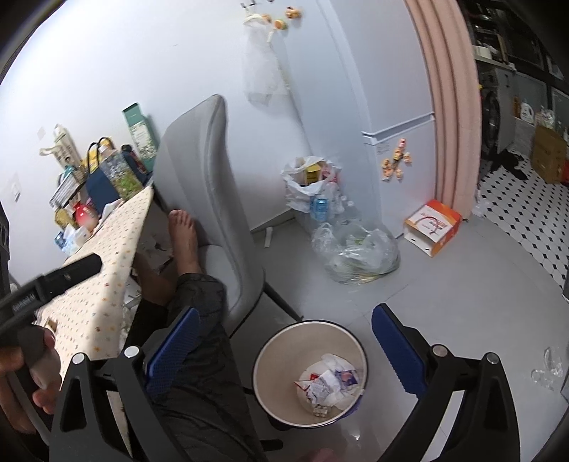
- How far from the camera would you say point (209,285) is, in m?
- 0.545 m
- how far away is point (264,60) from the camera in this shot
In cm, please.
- 78.1 cm
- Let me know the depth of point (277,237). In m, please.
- 1.360 m
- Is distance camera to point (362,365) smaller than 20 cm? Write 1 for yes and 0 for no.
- 0
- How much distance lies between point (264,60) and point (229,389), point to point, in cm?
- 124.9 cm
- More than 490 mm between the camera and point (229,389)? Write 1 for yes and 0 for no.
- 0
